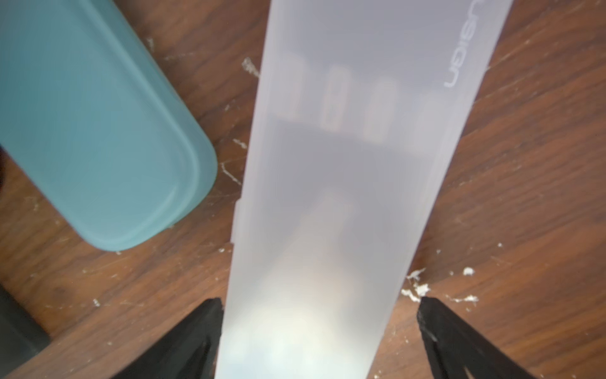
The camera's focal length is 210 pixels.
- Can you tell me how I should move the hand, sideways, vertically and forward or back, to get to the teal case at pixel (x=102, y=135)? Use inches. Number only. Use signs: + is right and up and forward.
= (-3.5, +2.6, +1.1)
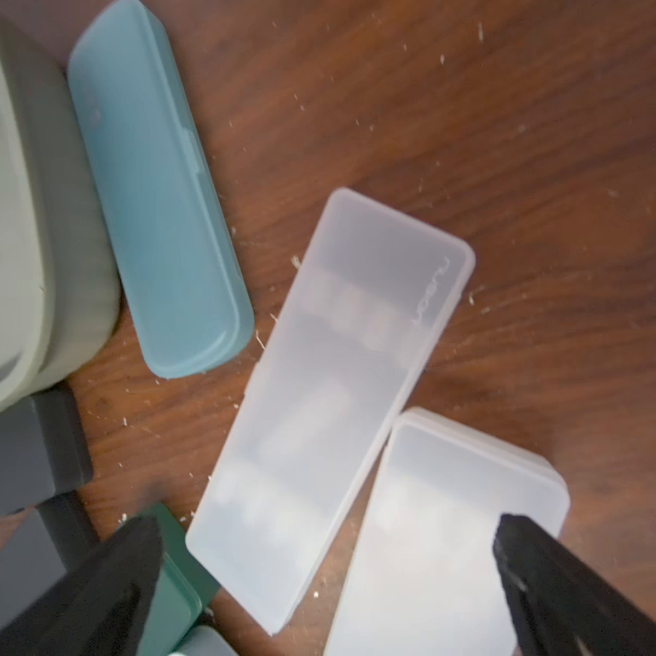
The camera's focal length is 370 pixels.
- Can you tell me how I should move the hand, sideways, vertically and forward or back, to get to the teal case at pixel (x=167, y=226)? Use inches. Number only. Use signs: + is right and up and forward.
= (-3.3, +1.7, +6.0)
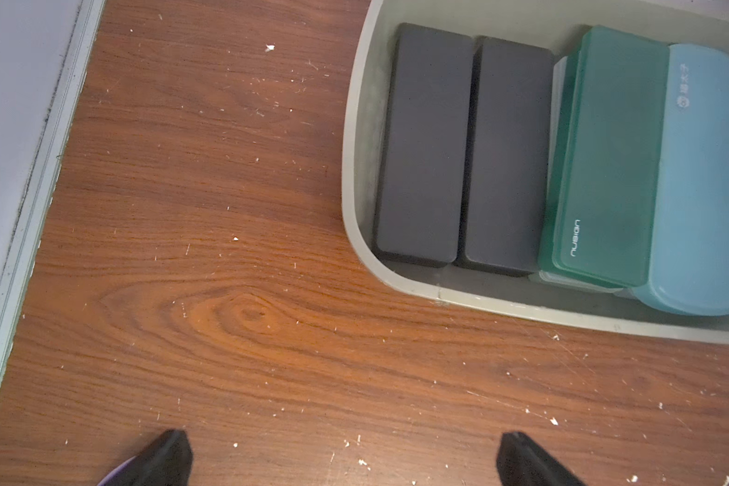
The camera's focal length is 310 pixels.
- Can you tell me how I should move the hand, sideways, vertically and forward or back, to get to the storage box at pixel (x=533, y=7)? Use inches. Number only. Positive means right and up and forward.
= (+6.5, +5.6, +10.6)
